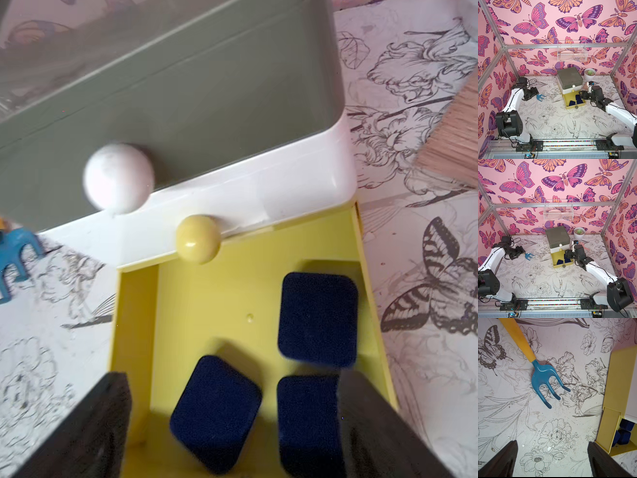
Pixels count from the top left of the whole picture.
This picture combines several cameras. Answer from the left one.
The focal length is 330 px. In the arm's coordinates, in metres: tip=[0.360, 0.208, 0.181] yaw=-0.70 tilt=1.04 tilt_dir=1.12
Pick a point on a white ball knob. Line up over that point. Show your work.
White ball knob: pixel (118, 176)
Going straight down, the gripper lands at: (322, 402)
Offset right in the picture ≈ -0.045 m
Offset up in the picture ≈ 0.073 m
Picture right, in the arm's axes = (cos(yaw), sin(yaw)) = (cos(-0.70), sin(-0.70)) = (0.765, -0.644)
Picture up, in the arm's axes = (-sin(yaw), cos(yaw)) = (0.644, 0.765)
Move = offset right · picture right + offset up · picture up = -0.045 · (0.765, -0.644) + 0.073 · (0.644, 0.765) = (0.013, 0.085) m
Target = tip + move = (0.360, 0.208) + (0.013, 0.085) = (0.373, 0.293) m
Length of the move = √(0.013² + 0.085²) = 0.086 m
Already lined up (within 0.02 m)? 0.086 ≥ 0.02, so no
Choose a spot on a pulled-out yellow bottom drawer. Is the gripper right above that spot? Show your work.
Pulled-out yellow bottom drawer: pixel (208, 308)
Going straight down, the gripper lands at: (322, 402)
Offset right in the picture ≈ -0.097 m
Offset up in the picture ≈ 0.070 m
Picture right, in the arm's axes = (cos(yaw), sin(yaw)) = (cos(-0.70), sin(-0.70)) = (0.765, -0.644)
Picture up, in the arm's axes = (-sin(yaw), cos(yaw)) = (0.644, 0.765)
Move = offset right · picture right + offset up · picture up = -0.097 · (0.765, -0.644) + 0.070 · (0.644, 0.765) = (-0.029, 0.116) m
Target = tip + move = (0.360, 0.208) + (-0.029, 0.116) = (0.331, 0.324) m
Length of the move = √((-0.029)² + 0.116²) = 0.120 m
Lined up (within 0.02 m)? 0.120 ≥ 0.02, so no
